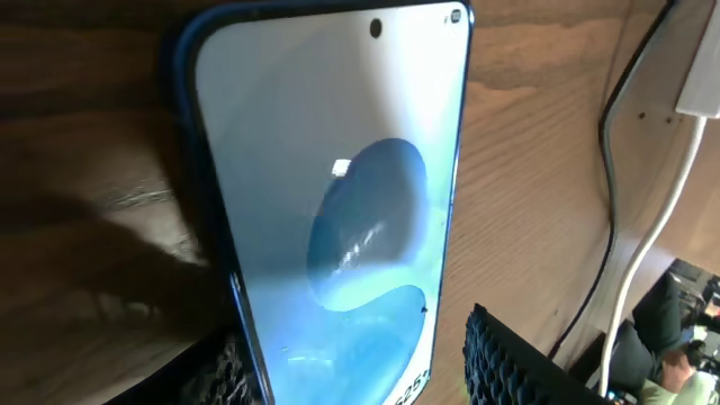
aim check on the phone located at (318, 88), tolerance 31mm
No
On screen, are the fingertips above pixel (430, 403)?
Yes
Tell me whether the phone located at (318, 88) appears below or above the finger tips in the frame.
Above
